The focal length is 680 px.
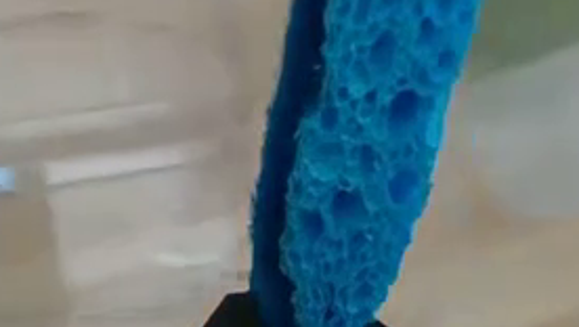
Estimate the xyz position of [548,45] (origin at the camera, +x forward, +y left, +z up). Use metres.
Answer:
(0.288, -0.103, 0.047)

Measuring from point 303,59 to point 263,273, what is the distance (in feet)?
0.086

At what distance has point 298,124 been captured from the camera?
0.078m

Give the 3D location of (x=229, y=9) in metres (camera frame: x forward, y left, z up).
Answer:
(0.300, 0.027, 0.068)

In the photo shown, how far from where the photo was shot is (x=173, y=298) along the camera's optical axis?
26.8cm

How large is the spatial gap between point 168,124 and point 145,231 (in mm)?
45

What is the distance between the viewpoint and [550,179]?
383 millimetres

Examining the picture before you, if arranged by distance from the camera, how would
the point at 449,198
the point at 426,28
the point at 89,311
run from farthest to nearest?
the point at 449,198, the point at 89,311, the point at 426,28

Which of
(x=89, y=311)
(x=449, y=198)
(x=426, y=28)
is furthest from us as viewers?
(x=449, y=198)

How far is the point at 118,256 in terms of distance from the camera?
26.0 cm

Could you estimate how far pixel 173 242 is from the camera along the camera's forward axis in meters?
0.271

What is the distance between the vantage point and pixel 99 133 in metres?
0.263

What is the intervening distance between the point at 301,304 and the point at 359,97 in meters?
0.025

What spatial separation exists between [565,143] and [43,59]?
0.282 meters

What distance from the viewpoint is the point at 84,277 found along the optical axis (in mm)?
252

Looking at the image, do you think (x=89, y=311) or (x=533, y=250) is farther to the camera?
(x=533, y=250)

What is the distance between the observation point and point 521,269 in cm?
36.3

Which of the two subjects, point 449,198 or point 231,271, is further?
point 449,198

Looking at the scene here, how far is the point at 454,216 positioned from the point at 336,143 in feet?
0.922

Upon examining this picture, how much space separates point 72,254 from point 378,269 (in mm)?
195

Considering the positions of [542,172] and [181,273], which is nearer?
[181,273]

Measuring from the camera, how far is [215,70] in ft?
0.959

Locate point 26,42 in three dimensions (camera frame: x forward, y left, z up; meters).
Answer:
(0.254, 0.102, 0.047)
